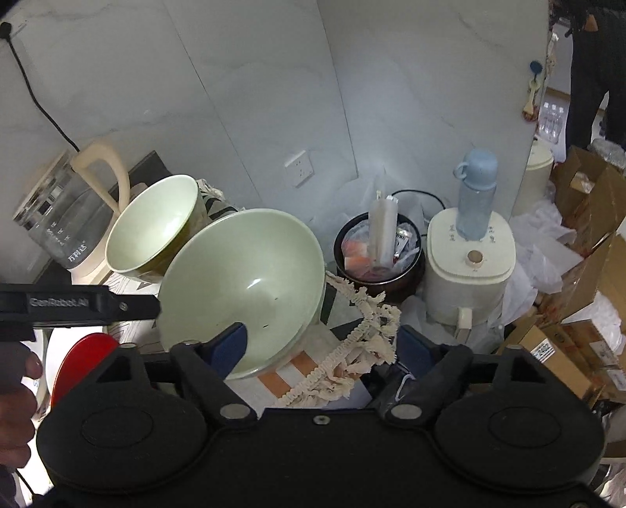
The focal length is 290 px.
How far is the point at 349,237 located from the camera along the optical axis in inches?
30.59

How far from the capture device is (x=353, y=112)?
83.8 cm

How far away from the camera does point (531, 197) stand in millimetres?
695

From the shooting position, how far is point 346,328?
0.26 meters

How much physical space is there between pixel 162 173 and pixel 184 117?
130 mm

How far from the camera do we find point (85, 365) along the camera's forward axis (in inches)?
8.47

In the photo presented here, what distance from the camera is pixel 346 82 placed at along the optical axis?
0.75 m

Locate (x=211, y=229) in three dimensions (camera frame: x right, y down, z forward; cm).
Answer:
(-10.2, -2.6, 25.7)

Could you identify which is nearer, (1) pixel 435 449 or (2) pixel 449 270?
(1) pixel 435 449

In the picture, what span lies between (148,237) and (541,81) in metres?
0.73

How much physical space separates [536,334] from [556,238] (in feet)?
1.10

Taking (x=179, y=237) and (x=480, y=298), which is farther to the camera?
(x=480, y=298)

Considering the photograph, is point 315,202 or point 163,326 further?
point 315,202

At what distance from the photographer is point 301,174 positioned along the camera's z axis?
862mm

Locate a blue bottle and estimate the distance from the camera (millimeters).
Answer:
(475, 195), 457 millimeters

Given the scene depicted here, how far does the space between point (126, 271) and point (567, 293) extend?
0.83 meters

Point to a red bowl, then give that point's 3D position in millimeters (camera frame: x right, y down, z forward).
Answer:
[86,352], at (-243, 99, 217)

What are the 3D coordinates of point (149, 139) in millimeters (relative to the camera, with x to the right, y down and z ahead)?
(-352, -241, 486)

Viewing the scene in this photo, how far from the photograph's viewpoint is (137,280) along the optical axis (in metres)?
0.29

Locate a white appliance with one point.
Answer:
[470, 258]
